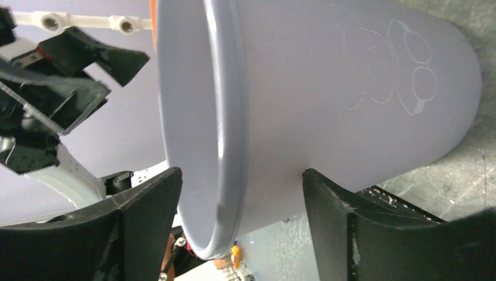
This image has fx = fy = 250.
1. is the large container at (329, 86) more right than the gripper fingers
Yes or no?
yes
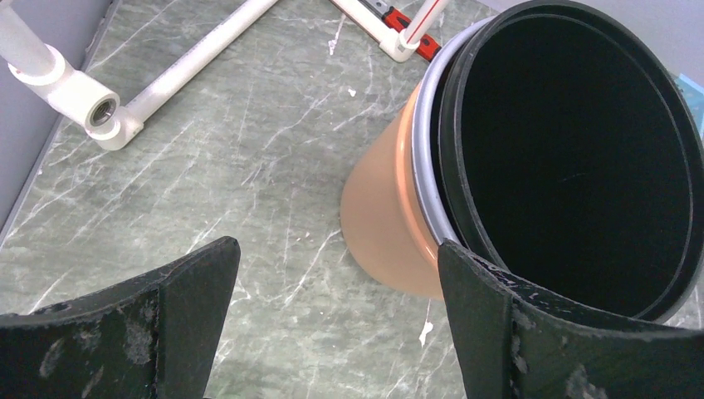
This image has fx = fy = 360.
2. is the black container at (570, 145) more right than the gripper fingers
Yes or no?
yes
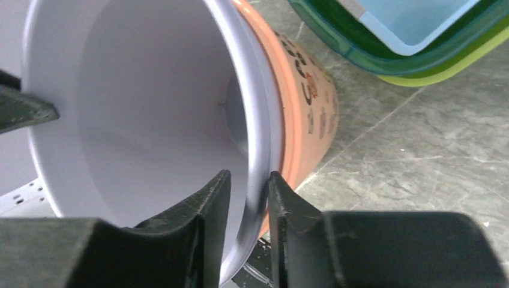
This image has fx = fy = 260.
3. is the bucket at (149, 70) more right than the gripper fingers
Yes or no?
no
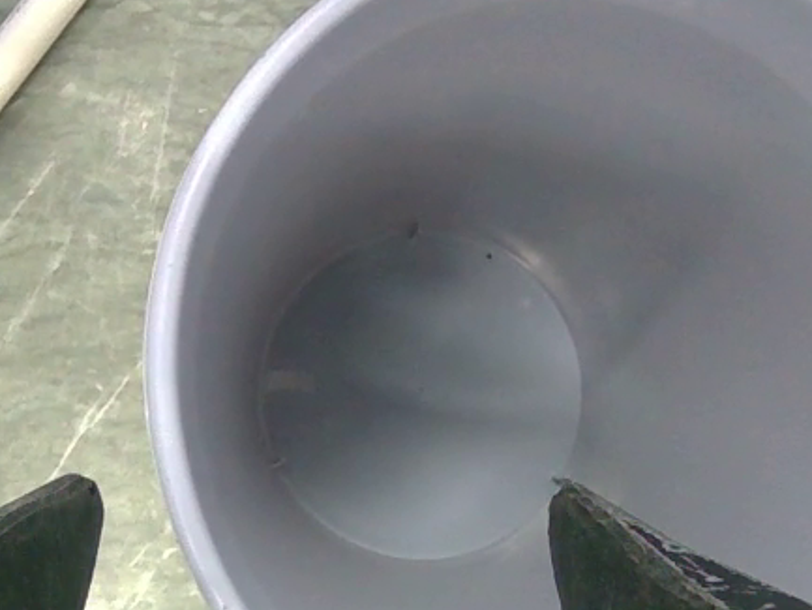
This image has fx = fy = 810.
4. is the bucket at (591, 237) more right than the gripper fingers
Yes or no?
yes
